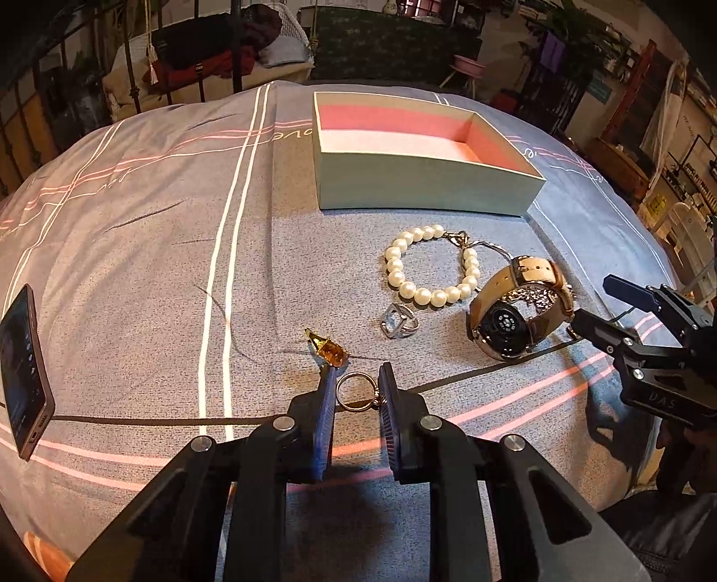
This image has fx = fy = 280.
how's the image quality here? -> Wide-angle distortion, foreground fairly clear, background dim
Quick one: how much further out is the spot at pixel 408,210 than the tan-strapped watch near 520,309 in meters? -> 0.04
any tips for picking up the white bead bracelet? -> Grip it lightly by a bead or the clasp and lift slowly so the strand doesn't snag or get pulled hard.
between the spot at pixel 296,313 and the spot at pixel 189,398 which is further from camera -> spot at pixel 296,313
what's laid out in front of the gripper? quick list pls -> An open box, a bead bracelet, a watch, a few small pieces of jewelry including rings, and a phone off to the left.
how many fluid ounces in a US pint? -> There are 16 US fluid ounces in a US pint.
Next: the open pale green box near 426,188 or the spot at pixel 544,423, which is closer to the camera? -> spot at pixel 544,423
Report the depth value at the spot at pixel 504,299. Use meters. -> 0.16
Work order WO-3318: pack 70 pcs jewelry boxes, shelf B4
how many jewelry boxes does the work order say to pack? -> It says to pack 70 pcs.
